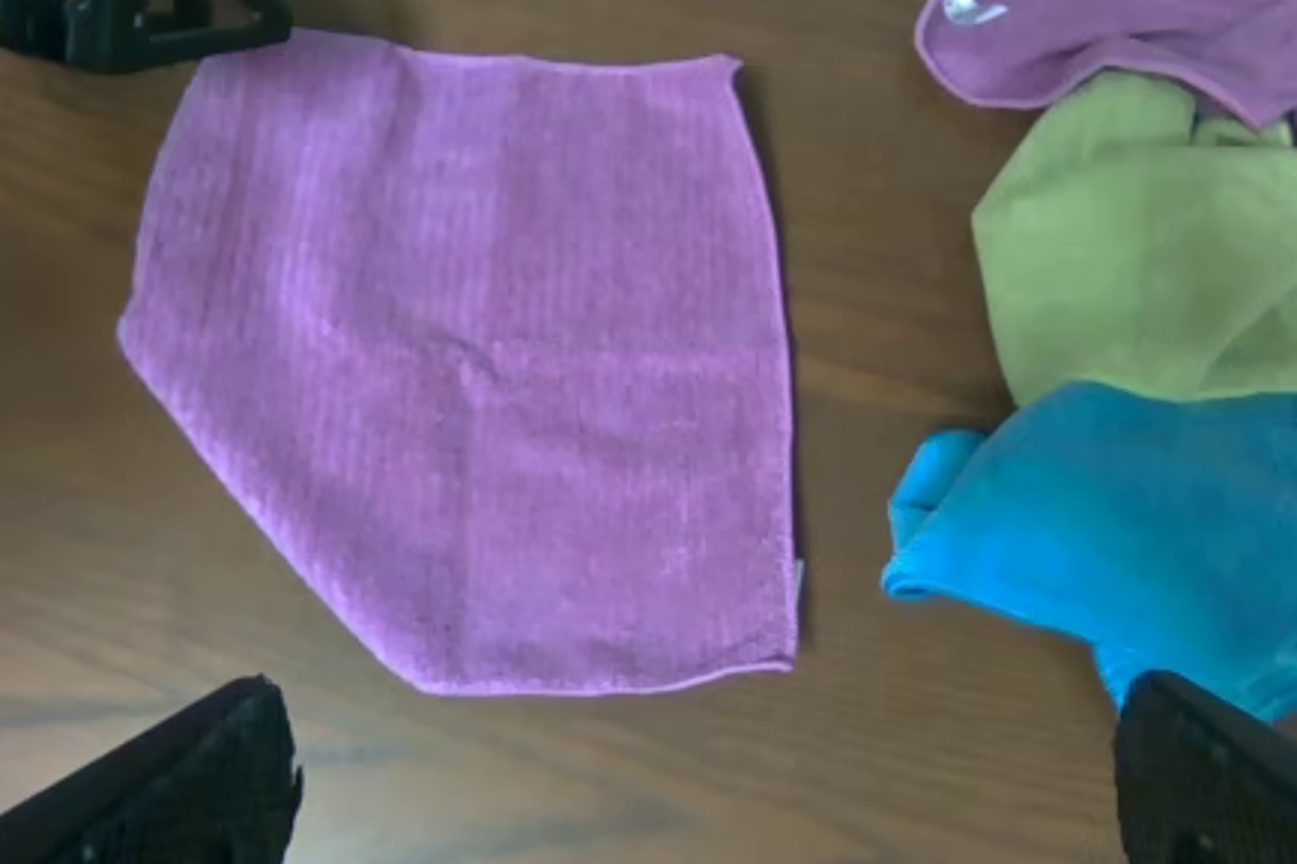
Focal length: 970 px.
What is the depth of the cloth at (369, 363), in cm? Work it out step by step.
Actual span: about 28.2 cm
Opposite edges: (132, 363), (787, 363)
Span in pixels = 787 - 132 = 655 px
Distance from the camera = focal length * actual span / span in pixels = 970 * 28.2 / 655 = 41.8 cm
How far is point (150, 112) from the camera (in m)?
0.463
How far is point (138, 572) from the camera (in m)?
0.397
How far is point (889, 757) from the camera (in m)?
0.386
